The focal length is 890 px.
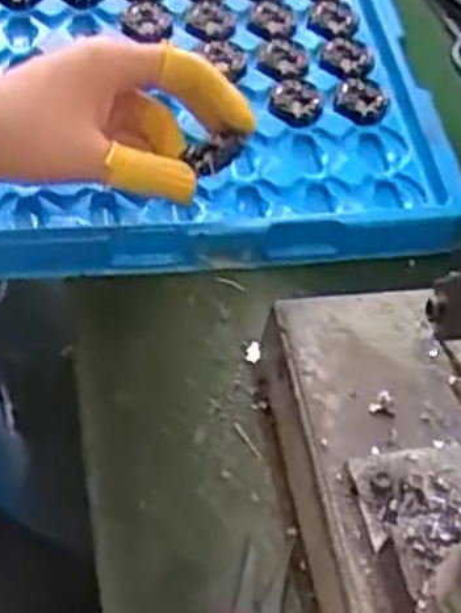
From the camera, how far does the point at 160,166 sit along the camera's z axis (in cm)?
41.8

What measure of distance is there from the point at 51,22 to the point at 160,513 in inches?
13.42

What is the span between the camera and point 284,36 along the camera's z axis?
59.0 centimetres

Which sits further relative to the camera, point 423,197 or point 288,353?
point 423,197

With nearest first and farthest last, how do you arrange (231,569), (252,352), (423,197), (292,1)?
(231,569), (252,352), (423,197), (292,1)

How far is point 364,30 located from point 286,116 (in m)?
0.100

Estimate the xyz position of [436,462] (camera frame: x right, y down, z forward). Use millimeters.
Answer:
(81, 62, 352)

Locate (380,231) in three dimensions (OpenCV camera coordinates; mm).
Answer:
(79, -39, 485)

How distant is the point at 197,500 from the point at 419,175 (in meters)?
0.239

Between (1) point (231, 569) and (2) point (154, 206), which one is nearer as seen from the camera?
(1) point (231, 569)

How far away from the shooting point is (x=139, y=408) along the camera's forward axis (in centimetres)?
41.3

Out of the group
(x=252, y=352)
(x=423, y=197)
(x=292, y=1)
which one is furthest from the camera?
(x=292, y=1)

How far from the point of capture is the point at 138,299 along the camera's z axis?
1.504ft

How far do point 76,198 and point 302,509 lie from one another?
22.1cm

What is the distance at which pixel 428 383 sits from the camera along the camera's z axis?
387 mm

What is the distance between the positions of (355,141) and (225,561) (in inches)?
10.84

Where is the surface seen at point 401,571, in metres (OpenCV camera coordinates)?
(0.059, 0.091, 0.303)

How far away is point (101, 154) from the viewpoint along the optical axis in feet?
1.345

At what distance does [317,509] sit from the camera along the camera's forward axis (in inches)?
13.99

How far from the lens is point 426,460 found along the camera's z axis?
0.354 m

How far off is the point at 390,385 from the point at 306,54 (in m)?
0.277

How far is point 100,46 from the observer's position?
1.388 ft

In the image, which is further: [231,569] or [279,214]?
[279,214]
